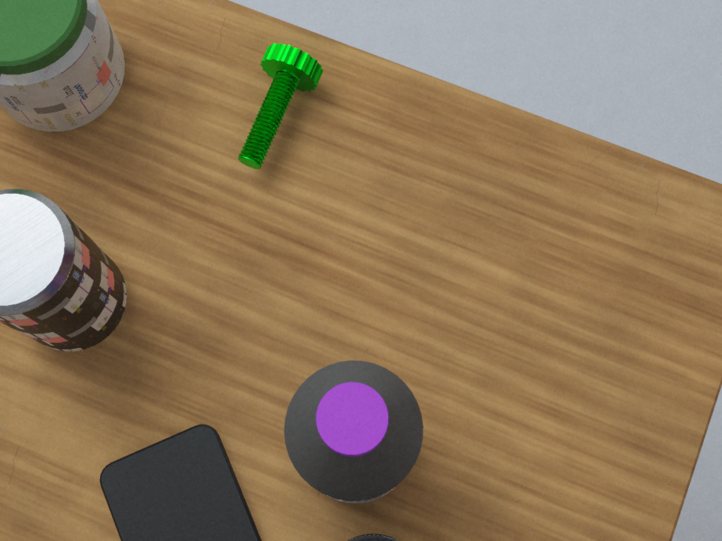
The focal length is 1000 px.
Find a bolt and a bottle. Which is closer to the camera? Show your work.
Bolt: at (286, 80), depth ≈ 62.3 cm
Bottle: at (353, 430), depth ≈ 41.3 cm
Depths: 41.3 < 62.3
Closer to the camera: bottle
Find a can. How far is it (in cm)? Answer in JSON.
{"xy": [55, 276], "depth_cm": 49.5}
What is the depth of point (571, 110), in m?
1.457
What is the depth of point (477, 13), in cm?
149.5
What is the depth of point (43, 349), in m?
0.609
